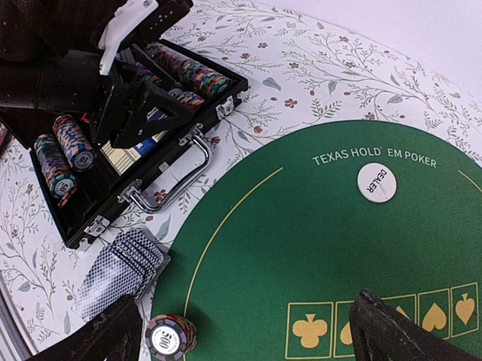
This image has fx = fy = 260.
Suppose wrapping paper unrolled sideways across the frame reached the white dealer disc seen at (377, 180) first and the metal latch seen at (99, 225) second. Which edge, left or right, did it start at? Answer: right
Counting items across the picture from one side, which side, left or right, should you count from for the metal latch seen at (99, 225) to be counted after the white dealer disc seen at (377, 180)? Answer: right
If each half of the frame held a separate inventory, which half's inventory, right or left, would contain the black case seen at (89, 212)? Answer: left
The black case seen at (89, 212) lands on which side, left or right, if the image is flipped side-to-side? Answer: right
